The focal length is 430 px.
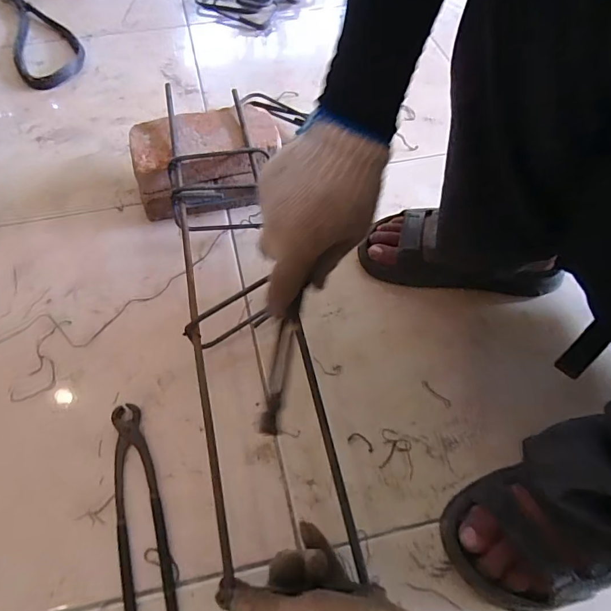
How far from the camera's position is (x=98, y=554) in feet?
1.433

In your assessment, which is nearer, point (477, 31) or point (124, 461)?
point (477, 31)

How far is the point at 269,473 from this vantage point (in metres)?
0.489

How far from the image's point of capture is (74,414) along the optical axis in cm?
49.0

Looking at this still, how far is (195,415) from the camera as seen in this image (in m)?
0.506

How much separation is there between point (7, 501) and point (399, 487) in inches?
16.63

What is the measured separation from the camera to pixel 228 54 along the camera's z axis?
0.853 meters

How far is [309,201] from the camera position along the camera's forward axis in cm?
32.3

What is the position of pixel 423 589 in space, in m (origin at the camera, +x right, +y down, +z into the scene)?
(0.110, 0.271, 0.447)

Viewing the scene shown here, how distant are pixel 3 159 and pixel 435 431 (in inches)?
31.10

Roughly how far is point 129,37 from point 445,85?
2.180ft

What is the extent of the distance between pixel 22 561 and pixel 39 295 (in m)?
0.312

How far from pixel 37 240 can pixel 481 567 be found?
26.93 inches

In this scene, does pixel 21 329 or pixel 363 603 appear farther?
pixel 21 329

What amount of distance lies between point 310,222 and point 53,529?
0.415 metres

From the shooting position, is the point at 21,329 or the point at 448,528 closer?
the point at 448,528

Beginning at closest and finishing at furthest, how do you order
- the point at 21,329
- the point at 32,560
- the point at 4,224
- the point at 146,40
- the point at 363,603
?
1. the point at 363,603
2. the point at 32,560
3. the point at 21,329
4. the point at 4,224
5. the point at 146,40

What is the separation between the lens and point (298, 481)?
487 mm

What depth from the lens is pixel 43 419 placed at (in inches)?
18.97

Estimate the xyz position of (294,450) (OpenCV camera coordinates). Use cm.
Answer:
(-1.6, 16.2, 49.9)

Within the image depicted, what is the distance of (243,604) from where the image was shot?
13.25 inches

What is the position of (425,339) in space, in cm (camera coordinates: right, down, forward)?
(14.9, 4.0, 56.5)

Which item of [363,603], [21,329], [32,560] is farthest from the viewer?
[21,329]
